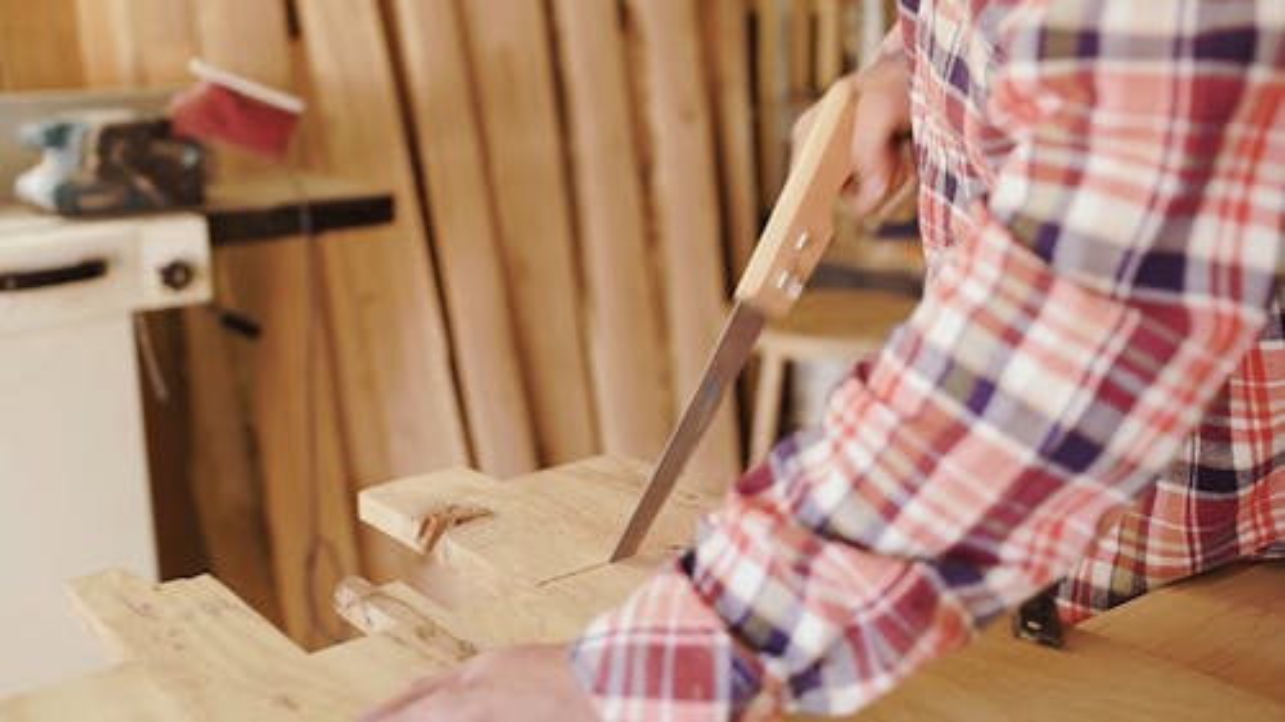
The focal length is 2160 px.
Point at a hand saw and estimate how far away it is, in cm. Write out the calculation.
Location: (762, 291)
Endpoints: (618, 558), (854, 91)
Size in the image = sqrt((854 - 618)^2 + (558 - 91)^2) = 523 px
True size: about 35.5 cm
Distance = focal length * true size / size in the image = 2160 * 35.5 / 523 = 146.6 cm
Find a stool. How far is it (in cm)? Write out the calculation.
Location: (818, 340)
Endpoints: (751, 417), (887, 291)
Size in the image = sqrt((887 - 751)^2 + (417 - 291)^2) = 185 px
True size: about 26.4 cm
Distance = focal length * true size / size in the image = 2160 * 26.4 / 185 = 308.2 cm
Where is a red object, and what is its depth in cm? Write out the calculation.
Location: (235, 114)
Endpoints: (176, 98), (296, 124)
Size in the image = sqrt((296 - 176)^2 + (124 - 98)^2) = 123 px
True size: about 13.9 cm
Distance = focal length * true size / size in the image = 2160 * 13.9 / 123 = 244.1 cm
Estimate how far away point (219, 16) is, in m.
2.561
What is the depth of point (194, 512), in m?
2.785
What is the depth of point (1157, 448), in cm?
124.2
